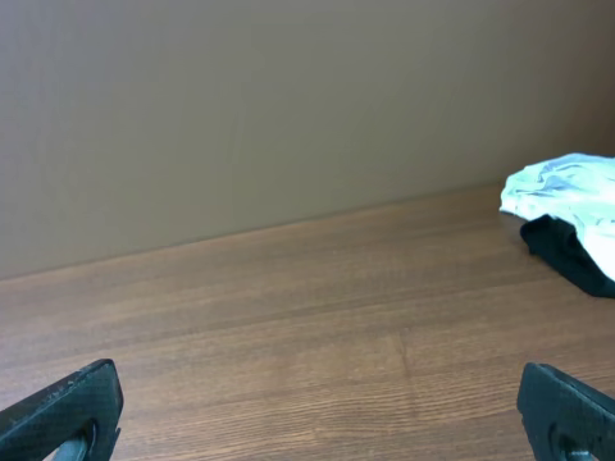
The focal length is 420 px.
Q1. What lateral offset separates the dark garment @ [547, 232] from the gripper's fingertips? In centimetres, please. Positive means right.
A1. +23.4

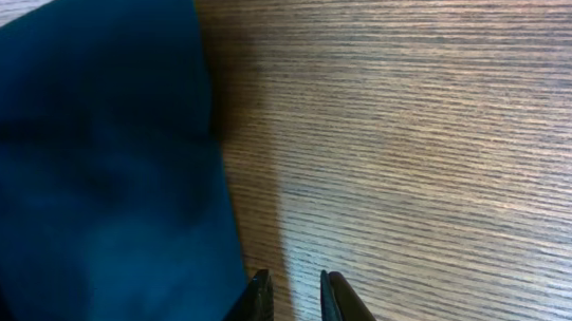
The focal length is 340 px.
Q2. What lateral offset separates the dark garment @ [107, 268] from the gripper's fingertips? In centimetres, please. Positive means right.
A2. -8.8

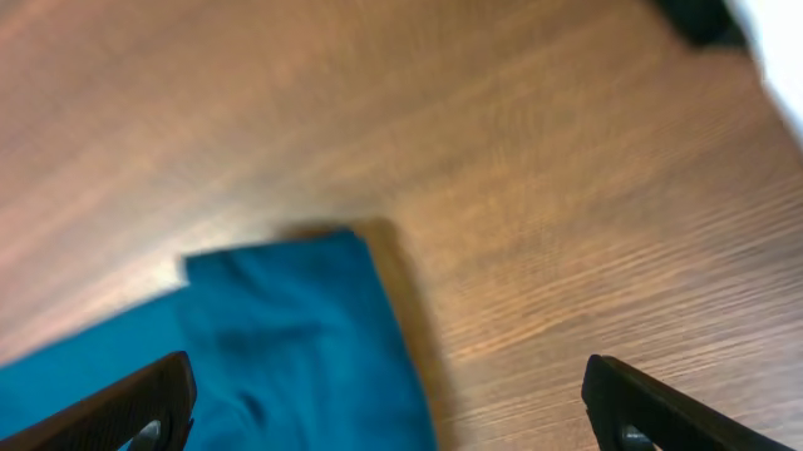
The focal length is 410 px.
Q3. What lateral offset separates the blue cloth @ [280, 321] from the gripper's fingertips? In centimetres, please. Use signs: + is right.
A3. -7.3

